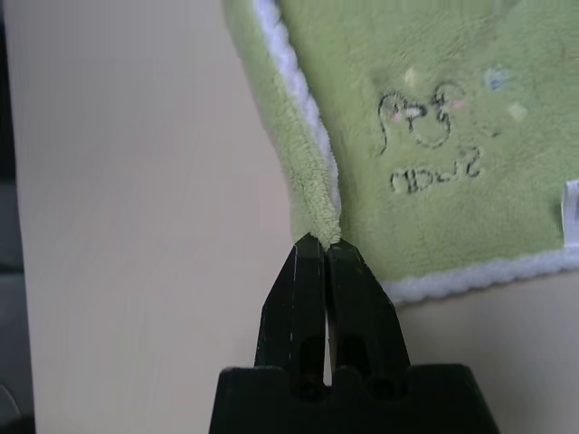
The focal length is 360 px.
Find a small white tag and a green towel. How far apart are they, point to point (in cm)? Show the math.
Small white tag: pixel (570, 207), depth: about 14.9 cm
Green towel: pixel (439, 106), depth: about 15.8 cm
Gap in the image plane: about 6.9 cm
Depth gap = 15.8 - 14.9 = 0.9 cm
Distance = sqrt(gap in the image plane^2 + depth gap^2) = sqrt(6.9^2 + 0.9^2) = 7.0 cm
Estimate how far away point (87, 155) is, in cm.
17.4
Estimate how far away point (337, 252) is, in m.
0.109
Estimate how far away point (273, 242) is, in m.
0.161
